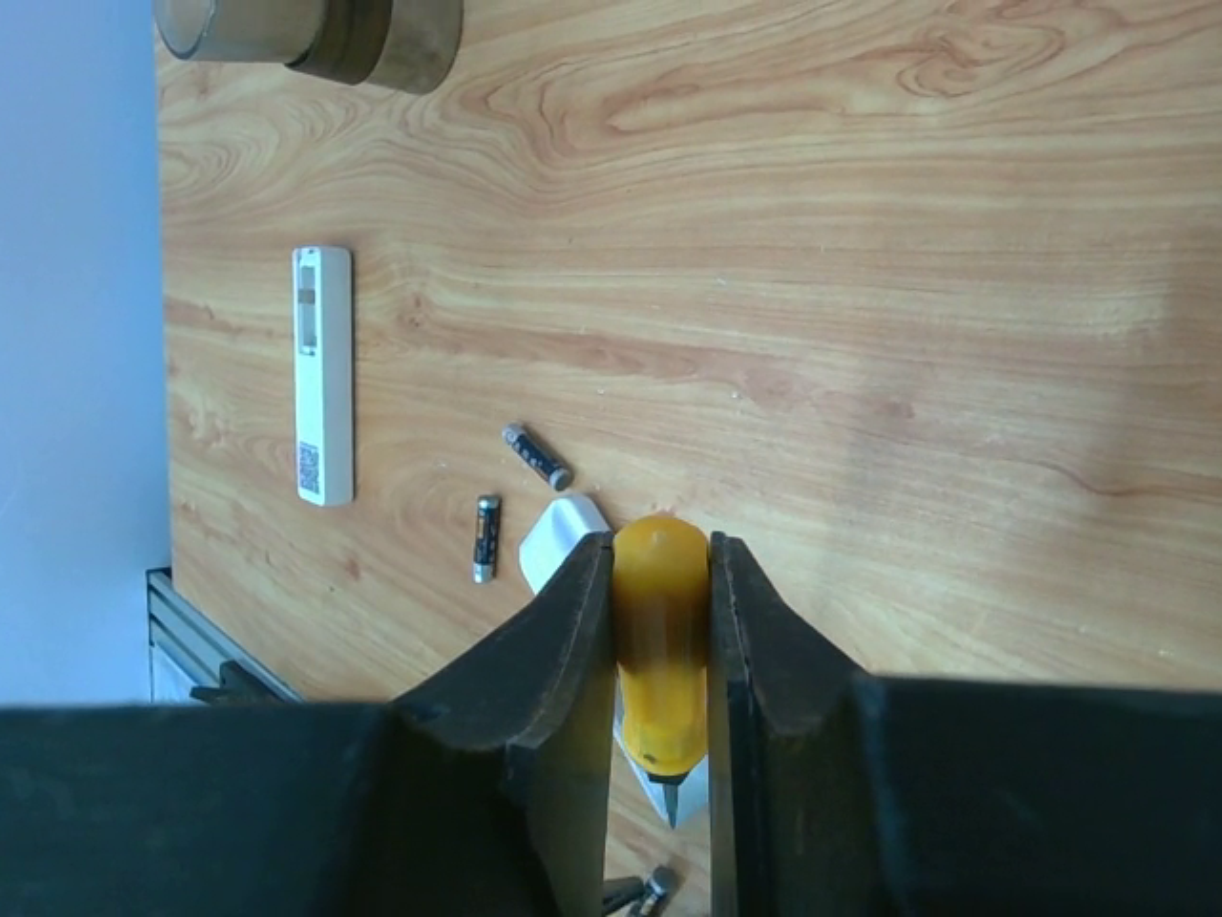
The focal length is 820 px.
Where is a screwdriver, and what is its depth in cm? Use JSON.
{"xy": [663, 553], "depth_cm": 13.0}
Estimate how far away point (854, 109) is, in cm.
25.1
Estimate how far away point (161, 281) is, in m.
0.702
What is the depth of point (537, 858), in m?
0.061
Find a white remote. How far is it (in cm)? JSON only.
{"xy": [319, 258], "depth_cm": 45.8}
